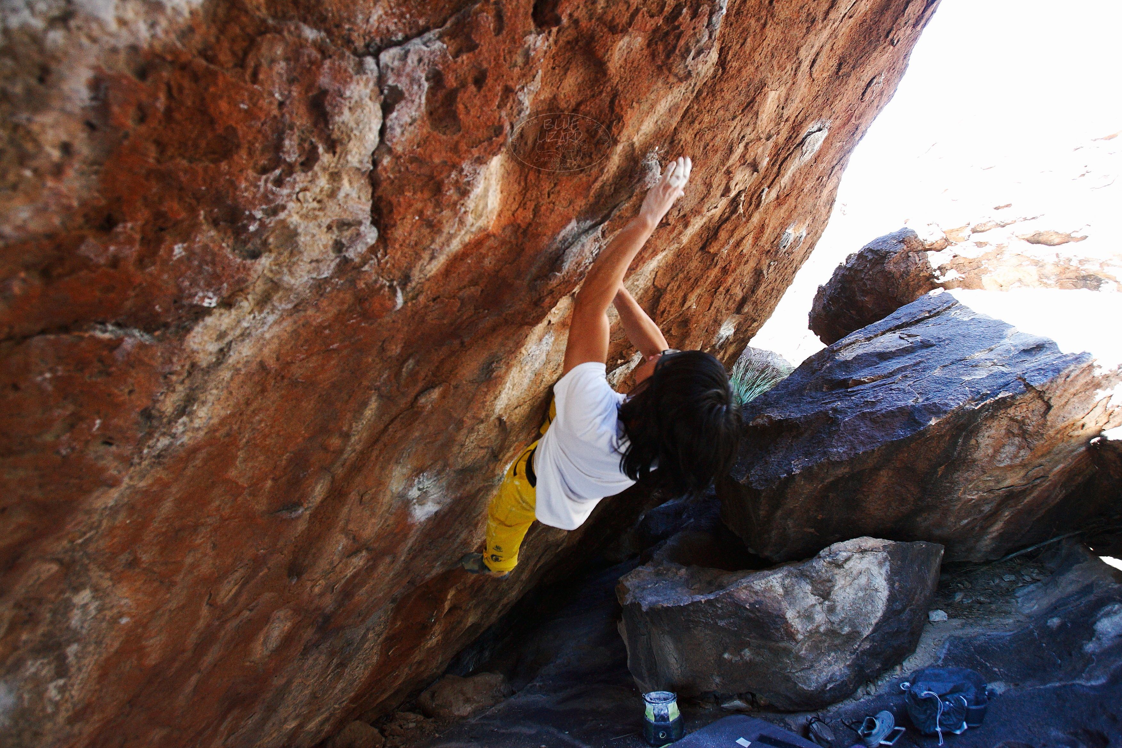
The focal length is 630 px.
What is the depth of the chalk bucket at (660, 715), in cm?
328.1
